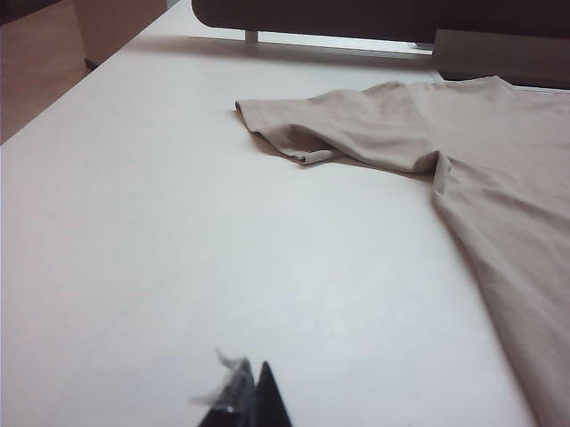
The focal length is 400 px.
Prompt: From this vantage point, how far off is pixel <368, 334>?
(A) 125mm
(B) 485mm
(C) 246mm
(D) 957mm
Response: (C)

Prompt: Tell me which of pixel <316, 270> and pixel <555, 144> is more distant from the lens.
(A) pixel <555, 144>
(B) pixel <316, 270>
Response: (A)

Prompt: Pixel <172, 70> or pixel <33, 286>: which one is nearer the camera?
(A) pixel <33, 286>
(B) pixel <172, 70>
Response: (A)

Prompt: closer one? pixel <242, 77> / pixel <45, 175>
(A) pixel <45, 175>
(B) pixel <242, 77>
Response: (A)

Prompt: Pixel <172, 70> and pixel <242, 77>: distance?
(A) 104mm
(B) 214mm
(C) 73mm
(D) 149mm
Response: (A)

